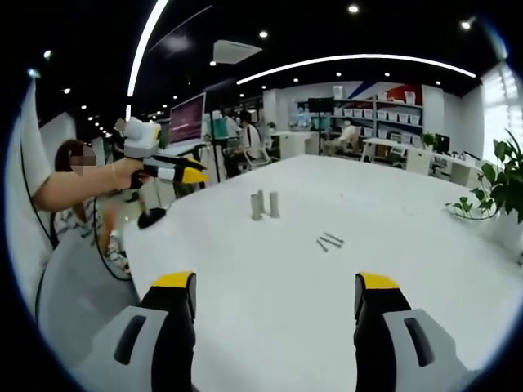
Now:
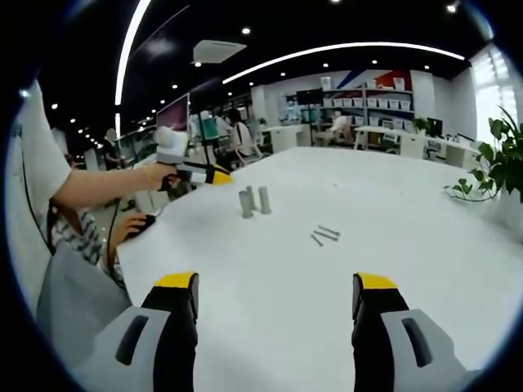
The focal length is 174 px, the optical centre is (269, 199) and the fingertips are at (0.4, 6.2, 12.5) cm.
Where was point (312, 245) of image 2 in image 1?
[317, 251]
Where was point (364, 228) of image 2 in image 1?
[366, 238]
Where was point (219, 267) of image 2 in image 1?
[226, 265]
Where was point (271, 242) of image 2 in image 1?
[279, 245]
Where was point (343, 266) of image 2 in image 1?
[345, 273]
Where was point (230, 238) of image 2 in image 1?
[238, 238]
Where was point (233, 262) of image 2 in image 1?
[240, 261]
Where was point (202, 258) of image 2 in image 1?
[209, 256]
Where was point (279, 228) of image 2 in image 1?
[286, 232]
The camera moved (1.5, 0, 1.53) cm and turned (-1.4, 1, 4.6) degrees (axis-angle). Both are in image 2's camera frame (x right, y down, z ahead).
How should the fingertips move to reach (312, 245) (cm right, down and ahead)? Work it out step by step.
Same point in image 1: (317, 251)
Lens distortion: small
Corrected for the turn = (317, 251) rotated by (1.4, -1, -4.6) degrees = (317, 242)
Shift in x = 317 - 312 = 5 px, too small to triangulate
Depth ≈ 29.5 cm
Right of the camera ≈ 7.6 cm
Down from the camera ≈ 8.2 cm
Offset = (right, down, depth) - fingertips = (7.6, 8.2, 29.5) - (0.4, 6.2, 12.5) = (7.2, 2.0, 17.0) cm
Between the fingers? no
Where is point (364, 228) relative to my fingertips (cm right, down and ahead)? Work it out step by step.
Same point in image 1: (366, 238)
Lens distortion: too large to triangulate
Depth ≈ 31.1 cm
Right of the camera ≈ 19.0 cm
Down from the camera ≈ 5.8 cm
Offset = (right, down, depth) - fingertips = (19.0, 5.8, 31.1) - (0.4, 6.2, 12.5) = (18.6, -0.4, 18.6) cm
Between the fingers? no
